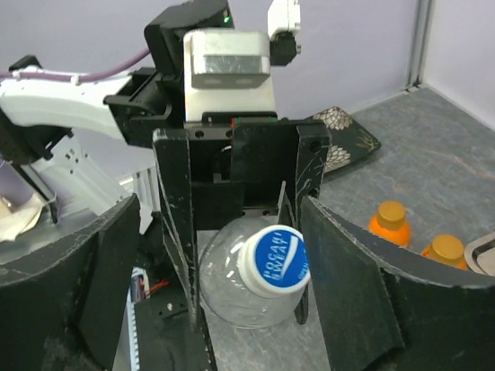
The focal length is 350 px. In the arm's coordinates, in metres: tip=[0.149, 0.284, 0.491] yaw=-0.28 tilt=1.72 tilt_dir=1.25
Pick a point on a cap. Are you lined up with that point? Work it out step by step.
Cap: pixel (272, 260)
Spot straight below the gripper: (238, 255)
Offset right in the picture ≈ 0.017 m
Offset up in the picture ≈ -0.014 m
Picture right, in the arm's axes = (cos(yaw), sin(yaw)) = (cos(-0.28), sin(-0.28)) = (0.961, -0.276)
Picture up, in the arm's axes = (-sin(yaw), cos(yaw)) = (0.276, 0.961)
Move = offset right × picture right + offset up × picture up = 0.017 × (0.961, -0.276) + (-0.014) × (0.276, 0.961) = (0.012, -0.018) m
Target = tip + move = (0.149, 0.284) + (0.012, -0.018) = (0.161, 0.266) m
Length of the move = √(0.012² + (-0.018)²) = 0.022 m
Lined up (within 0.02 m)? 0.022 ≥ 0.02, so no
